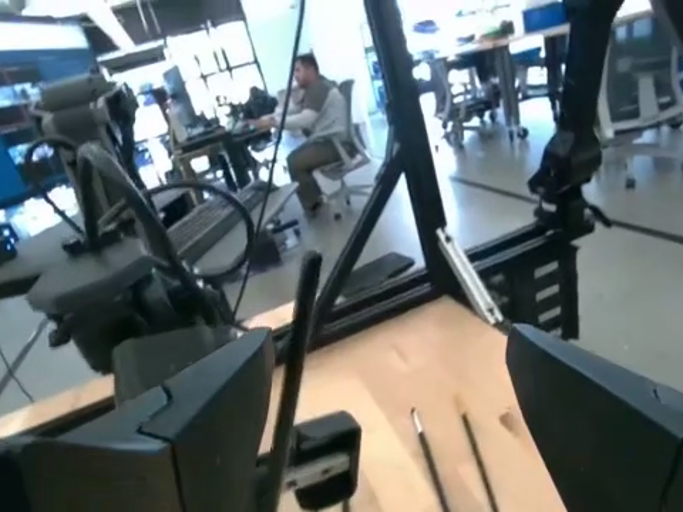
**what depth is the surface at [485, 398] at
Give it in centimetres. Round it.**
49cm

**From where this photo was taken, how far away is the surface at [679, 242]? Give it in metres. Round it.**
2.28m

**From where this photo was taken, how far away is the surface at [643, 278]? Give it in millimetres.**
2087mm

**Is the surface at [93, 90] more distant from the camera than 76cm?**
no

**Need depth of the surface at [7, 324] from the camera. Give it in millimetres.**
3547mm

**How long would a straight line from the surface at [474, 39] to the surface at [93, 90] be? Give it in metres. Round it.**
4.88m

